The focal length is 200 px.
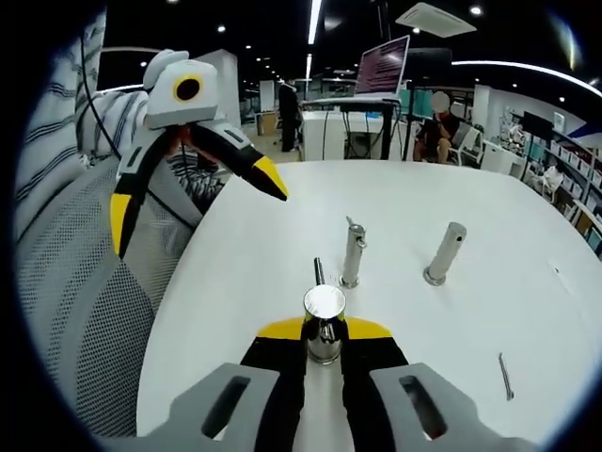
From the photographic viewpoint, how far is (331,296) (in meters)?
0.092

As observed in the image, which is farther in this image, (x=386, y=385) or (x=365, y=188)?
(x=365, y=188)

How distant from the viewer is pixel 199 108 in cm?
14.5

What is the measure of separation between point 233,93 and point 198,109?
4.677m

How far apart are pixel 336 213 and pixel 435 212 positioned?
168 mm

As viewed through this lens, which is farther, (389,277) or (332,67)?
(332,67)

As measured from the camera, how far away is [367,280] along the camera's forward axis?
0.600 feet

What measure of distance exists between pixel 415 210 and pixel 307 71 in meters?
5.735

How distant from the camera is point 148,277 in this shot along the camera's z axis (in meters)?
0.173

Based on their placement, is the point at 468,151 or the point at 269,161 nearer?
the point at 269,161

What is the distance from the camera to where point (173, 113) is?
0.419ft

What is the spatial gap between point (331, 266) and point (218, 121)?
0.659ft

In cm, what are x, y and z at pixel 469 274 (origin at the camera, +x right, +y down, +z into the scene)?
(17.9, 5.1, 17.4)

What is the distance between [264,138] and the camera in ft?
15.758

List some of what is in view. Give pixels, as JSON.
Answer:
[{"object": "loose cotter pin", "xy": [505, 374]}]

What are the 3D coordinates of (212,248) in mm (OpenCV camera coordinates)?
(-128, 22, 225)

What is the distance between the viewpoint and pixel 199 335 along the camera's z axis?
0.131m

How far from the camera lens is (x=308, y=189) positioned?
349 millimetres
